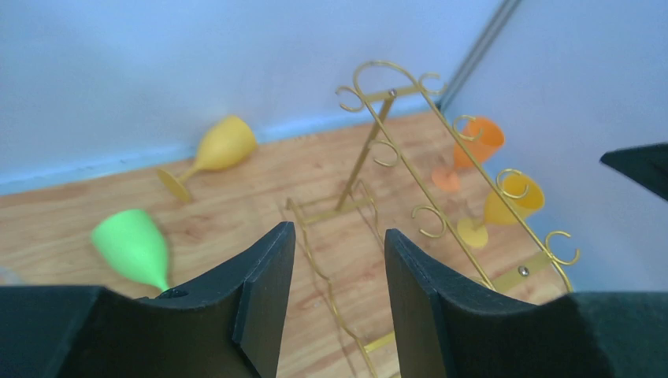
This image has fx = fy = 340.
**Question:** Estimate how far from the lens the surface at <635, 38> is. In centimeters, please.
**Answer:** 58.0 cm

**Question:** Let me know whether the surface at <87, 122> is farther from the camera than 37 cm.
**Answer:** yes

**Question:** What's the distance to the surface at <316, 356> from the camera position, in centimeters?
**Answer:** 52.2 cm

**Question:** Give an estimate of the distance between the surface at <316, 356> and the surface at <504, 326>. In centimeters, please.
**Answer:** 53.5 cm

